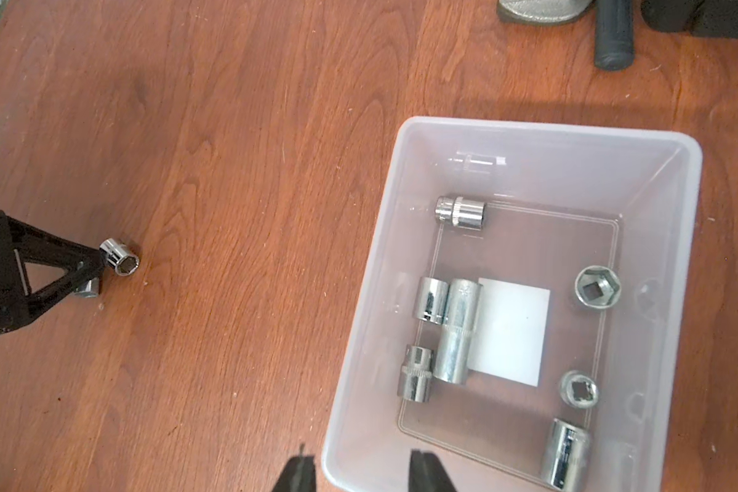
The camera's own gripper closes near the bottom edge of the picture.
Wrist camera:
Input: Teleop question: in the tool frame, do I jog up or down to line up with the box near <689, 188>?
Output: Up
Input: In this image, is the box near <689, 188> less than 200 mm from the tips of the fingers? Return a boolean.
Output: True
